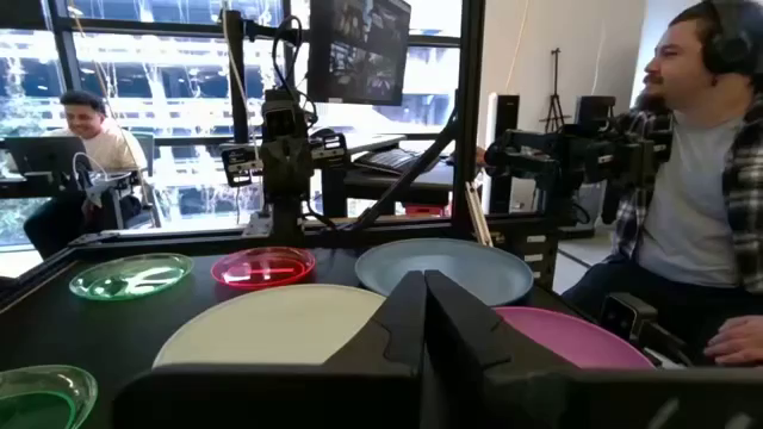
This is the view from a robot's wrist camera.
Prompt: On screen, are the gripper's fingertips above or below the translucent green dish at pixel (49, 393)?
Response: The gripper's fingertips appear above the translucent green dish at pixel (49, 393) in the frame.

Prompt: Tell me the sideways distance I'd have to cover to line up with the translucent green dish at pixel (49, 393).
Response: For the translucent green dish at pixel (49, 393): 0.31m to the left.

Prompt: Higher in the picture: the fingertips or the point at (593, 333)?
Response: In the picture, the fingertips appear higher than the point at (593, 333).

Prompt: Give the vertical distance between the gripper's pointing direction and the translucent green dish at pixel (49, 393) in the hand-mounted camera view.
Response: Go 0.21m down.

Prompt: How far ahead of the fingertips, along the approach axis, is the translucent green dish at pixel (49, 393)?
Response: Roughly 0.17m.

